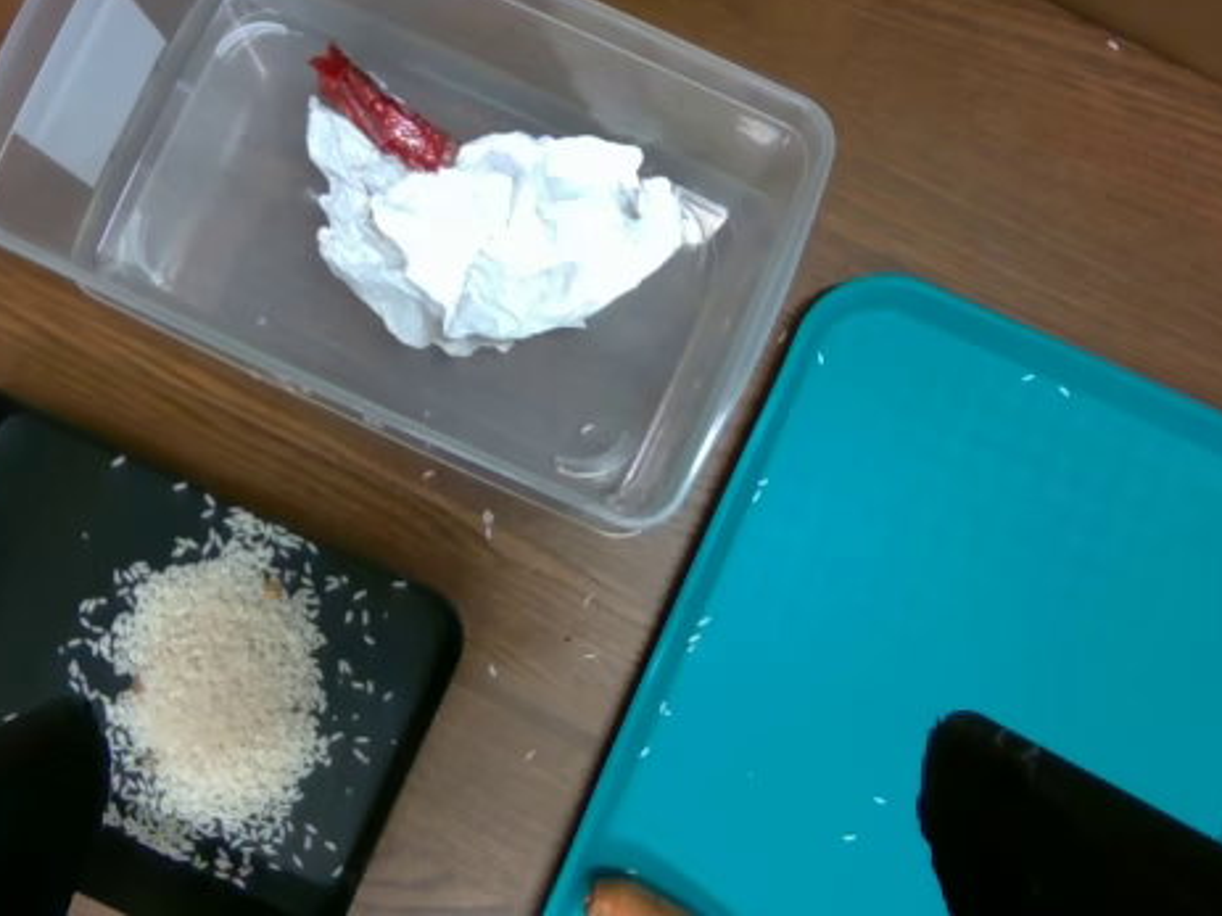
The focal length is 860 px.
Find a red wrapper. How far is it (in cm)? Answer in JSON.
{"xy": [399, 133], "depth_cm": 39.2}
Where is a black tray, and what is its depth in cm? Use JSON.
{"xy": [19, 516], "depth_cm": 42.3}
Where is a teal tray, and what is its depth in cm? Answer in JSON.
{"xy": [1022, 545], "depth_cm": 42.2}
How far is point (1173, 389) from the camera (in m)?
0.423
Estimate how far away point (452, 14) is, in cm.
39.1
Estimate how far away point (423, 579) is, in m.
0.425
